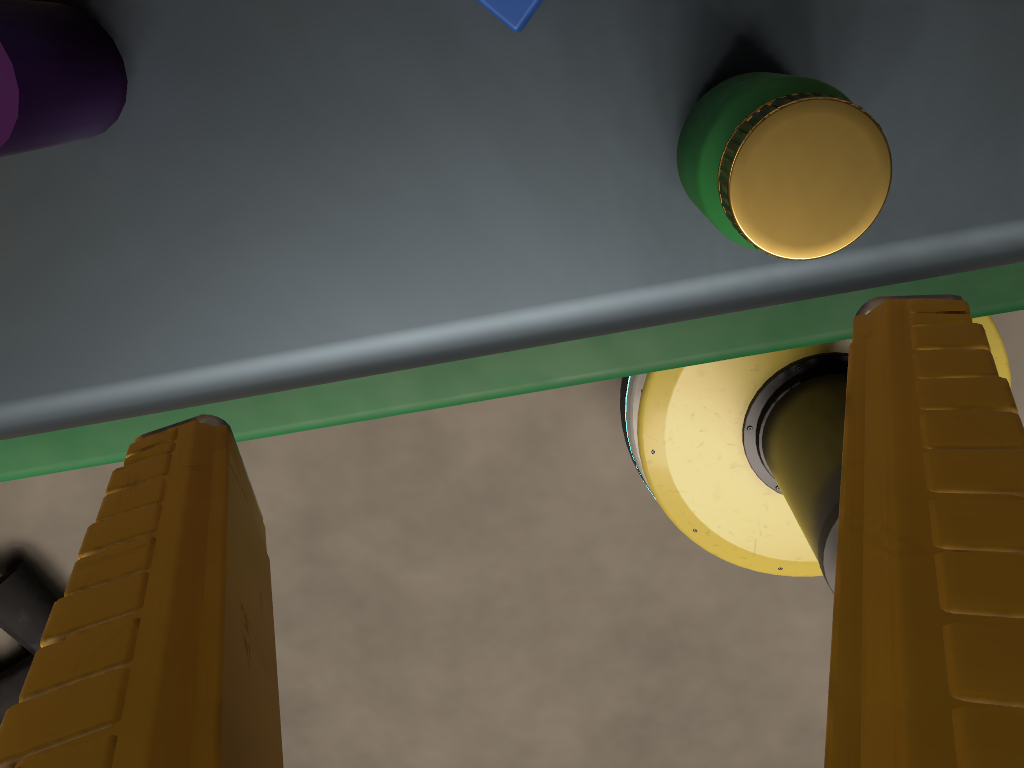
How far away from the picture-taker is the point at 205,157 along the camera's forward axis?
1.216ft

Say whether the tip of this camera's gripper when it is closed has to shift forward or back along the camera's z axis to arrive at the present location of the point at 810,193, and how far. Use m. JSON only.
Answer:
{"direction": "forward", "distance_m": 0.110}

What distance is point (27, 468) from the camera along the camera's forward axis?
1.731 feet

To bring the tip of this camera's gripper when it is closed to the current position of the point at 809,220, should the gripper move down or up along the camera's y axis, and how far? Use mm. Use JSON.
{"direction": "up", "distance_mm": 63}

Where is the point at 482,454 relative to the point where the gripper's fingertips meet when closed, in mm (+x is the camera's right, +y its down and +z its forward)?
(-53, 107, 1173)

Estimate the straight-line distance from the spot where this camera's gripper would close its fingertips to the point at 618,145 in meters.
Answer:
0.227

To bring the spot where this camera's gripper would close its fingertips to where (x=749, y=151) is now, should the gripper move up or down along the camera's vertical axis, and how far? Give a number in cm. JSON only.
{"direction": "up", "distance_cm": 8.4}

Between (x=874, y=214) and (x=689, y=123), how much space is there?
93 mm

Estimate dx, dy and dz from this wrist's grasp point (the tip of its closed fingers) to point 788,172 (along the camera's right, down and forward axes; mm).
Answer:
(86, -78, 108)

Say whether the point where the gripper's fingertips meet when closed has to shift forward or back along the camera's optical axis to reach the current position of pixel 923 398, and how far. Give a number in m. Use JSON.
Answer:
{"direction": "back", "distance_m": 0.055}

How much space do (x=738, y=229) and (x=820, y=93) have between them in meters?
0.057

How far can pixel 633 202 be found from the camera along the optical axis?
1.216 feet

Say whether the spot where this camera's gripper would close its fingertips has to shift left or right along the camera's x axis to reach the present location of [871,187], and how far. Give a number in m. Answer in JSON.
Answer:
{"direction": "right", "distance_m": 0.114}

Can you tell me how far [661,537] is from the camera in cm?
138.7

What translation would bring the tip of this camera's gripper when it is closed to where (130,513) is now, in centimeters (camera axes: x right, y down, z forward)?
(-6.5, 1.3, -3.9)

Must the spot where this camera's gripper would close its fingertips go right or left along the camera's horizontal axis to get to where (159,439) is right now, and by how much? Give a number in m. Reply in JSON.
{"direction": "left", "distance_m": 0.073}

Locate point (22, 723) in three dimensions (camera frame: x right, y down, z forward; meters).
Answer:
(-0.051, 0.035, 0.087)

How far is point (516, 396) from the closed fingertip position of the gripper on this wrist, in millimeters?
1132

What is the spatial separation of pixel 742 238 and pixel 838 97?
2.42 inches

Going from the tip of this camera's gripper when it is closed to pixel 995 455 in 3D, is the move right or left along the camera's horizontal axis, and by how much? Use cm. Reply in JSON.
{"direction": "right", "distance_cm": 5.1}
